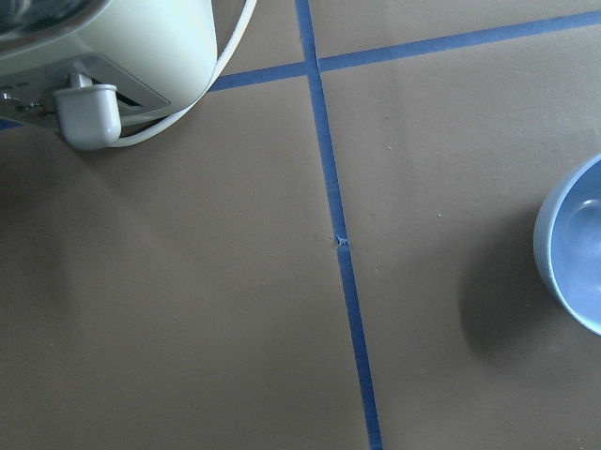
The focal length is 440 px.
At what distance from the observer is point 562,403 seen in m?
0.333

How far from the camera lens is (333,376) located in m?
0.332

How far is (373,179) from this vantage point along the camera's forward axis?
32.2 cm

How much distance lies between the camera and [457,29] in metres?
0.315

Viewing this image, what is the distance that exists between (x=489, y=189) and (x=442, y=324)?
107 millimetres

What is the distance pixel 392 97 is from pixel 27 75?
0.755 ft

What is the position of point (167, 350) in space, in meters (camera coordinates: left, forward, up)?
(0.101, 0.330, -0.093)

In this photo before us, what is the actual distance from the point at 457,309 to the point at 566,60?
199 millimetres

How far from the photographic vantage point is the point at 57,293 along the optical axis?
0.327 meters

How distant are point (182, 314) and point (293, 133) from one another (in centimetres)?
15.8

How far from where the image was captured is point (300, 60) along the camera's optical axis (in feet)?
1.039

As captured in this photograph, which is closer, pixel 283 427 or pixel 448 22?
pixel 448 22

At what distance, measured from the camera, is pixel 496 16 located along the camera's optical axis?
314mm

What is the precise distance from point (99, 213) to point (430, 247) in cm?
24.7

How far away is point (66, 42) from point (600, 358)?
0.395 meters

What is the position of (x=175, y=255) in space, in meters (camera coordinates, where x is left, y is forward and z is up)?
(0.094, 0.325, -0.021)

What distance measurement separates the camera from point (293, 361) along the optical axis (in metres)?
0.331

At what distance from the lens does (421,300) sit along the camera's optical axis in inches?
12.93

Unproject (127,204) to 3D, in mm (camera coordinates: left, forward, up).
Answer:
(128, 323, 17)
